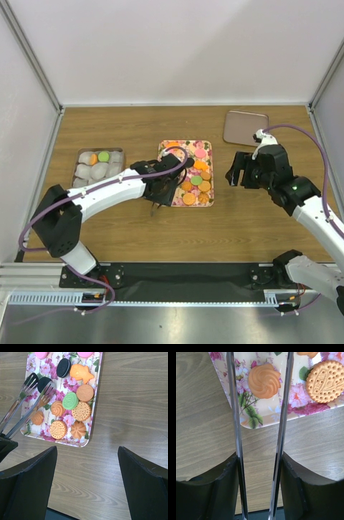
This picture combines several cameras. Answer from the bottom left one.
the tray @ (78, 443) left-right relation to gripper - left
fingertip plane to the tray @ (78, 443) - 119 millimeters
